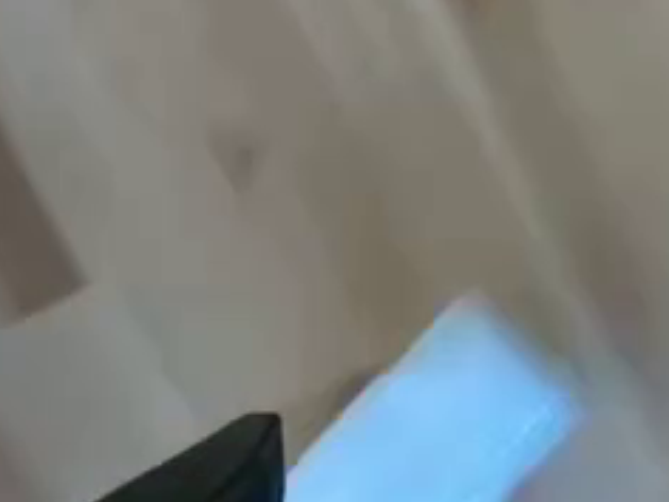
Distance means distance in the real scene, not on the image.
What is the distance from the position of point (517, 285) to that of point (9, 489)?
11.8 centimetres

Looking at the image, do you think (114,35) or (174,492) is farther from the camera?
(114,35)

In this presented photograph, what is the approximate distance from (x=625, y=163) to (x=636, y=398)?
50mm

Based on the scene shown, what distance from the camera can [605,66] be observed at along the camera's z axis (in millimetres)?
182

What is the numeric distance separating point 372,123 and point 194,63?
0.037 meters

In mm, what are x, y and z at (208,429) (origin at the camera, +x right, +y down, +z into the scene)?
(-26, 38, 199)

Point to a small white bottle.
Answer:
(423, 466)

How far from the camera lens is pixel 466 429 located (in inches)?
6.49

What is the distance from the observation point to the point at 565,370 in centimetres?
19.0

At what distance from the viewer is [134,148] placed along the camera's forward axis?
193 millimetres

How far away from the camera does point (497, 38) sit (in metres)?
0.183

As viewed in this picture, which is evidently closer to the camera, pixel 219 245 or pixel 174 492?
pixel 174 492

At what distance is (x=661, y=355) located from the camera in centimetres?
18.7

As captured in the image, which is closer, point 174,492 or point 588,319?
point 174,492

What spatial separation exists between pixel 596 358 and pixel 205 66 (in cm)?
10.0

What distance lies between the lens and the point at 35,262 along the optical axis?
0.198 metres

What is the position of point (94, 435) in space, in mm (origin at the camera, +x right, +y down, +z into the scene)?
(-51, 40, 201)

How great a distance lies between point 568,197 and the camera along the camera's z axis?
7.30 inches
